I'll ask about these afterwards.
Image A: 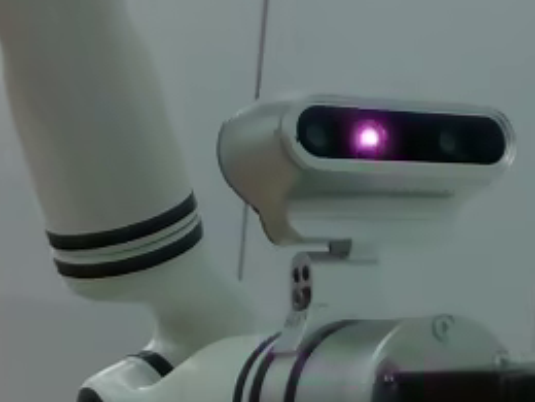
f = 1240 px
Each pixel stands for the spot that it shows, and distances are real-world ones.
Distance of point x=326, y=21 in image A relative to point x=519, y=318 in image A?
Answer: about 0.39 m
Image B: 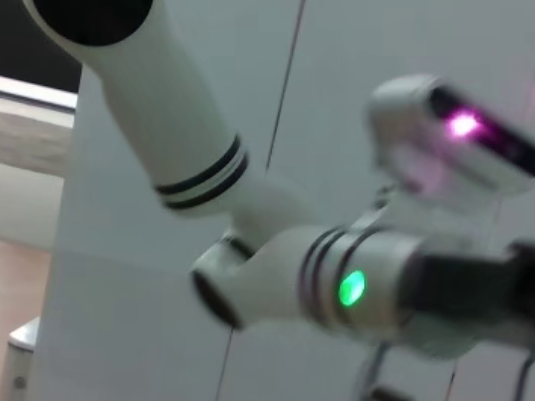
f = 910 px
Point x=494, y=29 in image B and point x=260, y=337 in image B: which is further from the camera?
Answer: point x=260, y=337 in image B
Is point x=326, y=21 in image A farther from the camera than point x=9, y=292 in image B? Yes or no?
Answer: no
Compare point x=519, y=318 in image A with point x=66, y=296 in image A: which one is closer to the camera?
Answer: point x=519, y=318 in image A
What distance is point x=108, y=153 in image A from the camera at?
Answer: about 0.53 m
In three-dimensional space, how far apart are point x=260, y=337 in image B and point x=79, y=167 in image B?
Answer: about 0.44 m
